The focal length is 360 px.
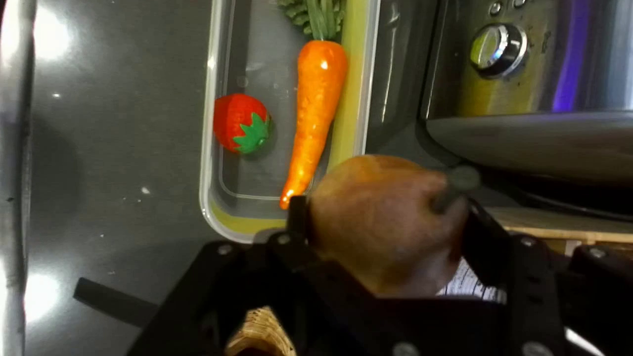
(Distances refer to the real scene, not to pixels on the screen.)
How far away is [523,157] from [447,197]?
224mm

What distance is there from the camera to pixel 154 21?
0.28 metres

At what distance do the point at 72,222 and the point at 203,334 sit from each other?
0.24 metres

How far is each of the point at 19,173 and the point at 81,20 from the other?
11.8 cm

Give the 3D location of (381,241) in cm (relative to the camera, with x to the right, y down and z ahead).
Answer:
(2.2, 2.2, 12.4)

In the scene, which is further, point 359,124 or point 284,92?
point 284,92

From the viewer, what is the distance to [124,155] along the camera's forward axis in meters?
0.28

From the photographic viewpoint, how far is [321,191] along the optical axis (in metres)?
0.15

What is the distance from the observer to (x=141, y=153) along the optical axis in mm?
281

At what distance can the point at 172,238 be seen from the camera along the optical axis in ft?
0.97

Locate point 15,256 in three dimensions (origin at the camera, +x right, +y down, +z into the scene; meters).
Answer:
(-0.218, 0.057, 0.262)

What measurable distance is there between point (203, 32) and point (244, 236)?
6.48 inches

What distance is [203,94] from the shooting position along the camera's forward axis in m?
0.29

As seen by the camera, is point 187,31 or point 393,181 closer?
point 393,181

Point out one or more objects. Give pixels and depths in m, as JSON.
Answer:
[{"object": "brown fruit", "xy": [383, 247], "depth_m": 0.124}, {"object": "carrot", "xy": [317, 93], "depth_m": 0.280}, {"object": "red fruit", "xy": [232, 116], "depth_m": 0.255}]

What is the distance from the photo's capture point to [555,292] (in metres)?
0.09

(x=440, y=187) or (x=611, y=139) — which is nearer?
(x=440, y=187)

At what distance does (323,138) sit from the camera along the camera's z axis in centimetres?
29.2
